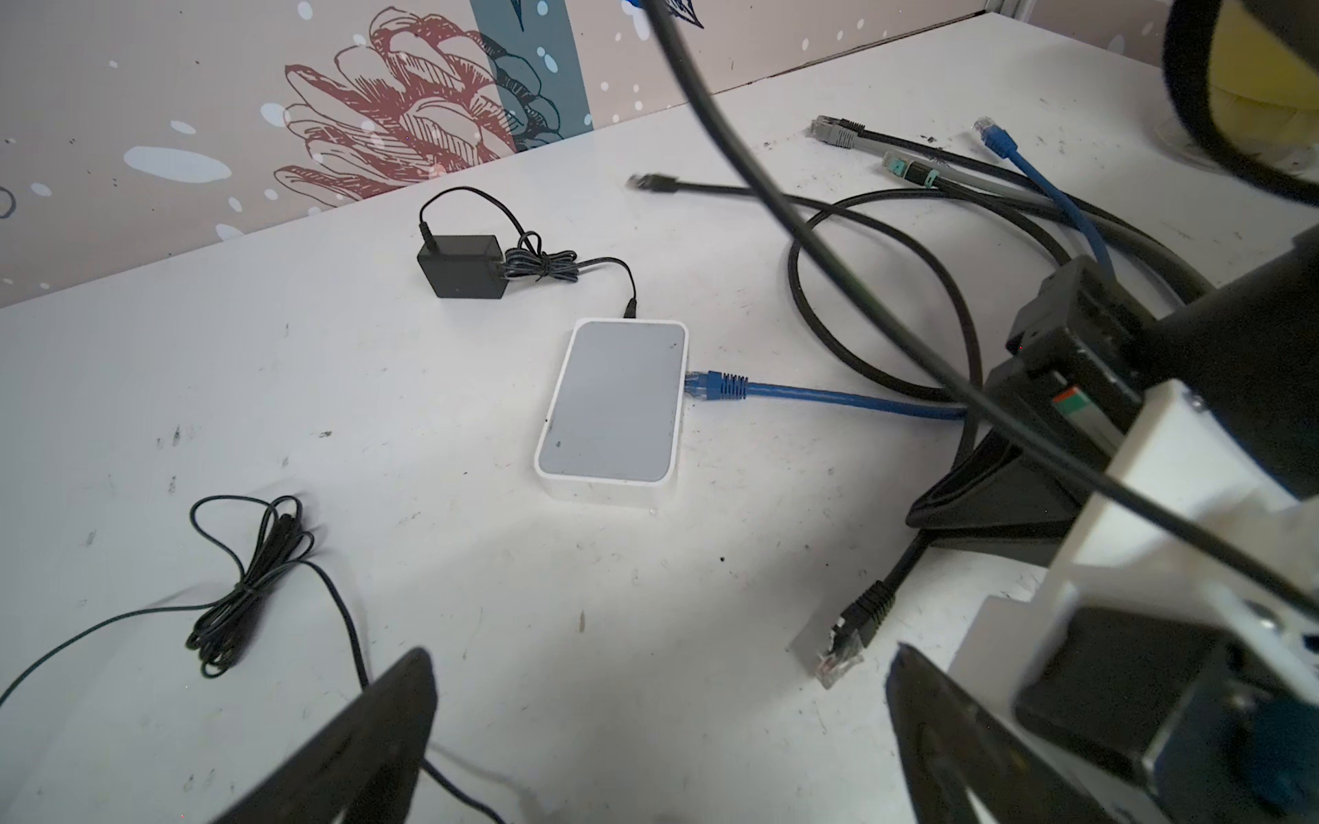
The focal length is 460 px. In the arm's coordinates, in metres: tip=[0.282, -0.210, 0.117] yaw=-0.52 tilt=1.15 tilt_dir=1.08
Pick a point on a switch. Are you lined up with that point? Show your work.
Switch: at (613, 399)
Spot straight below the gripper: (672, 732)
Offset right in the picture: about -0.026 m
Offset up in the picture: about 0.137 m
Picture right, in the arm's axes = (cos(yaw), sin(yaw)) = (cos(-0.52), sin(-0.52)) = (0.868, -0.497)
Picture up, in the arm's axes = (-sin(yaw), cos(yaw)) = (0.497, 0.868)
Move = offset right * picture right + offset up * picture up = -0.026 * (0.868, -0.497) + 0.137 * (0.497, 0.868) = (0.046, 0.132) m
Target = tip + move = (0.282, -0.210) + (0.046, 0.132) = (0.328, -0.078) m
Distance to move = sqrt(0.046^2 + 0.132^2) = 0.140 m
Lined up (within 0.02 m)? 0.140 >= 0.02, so no
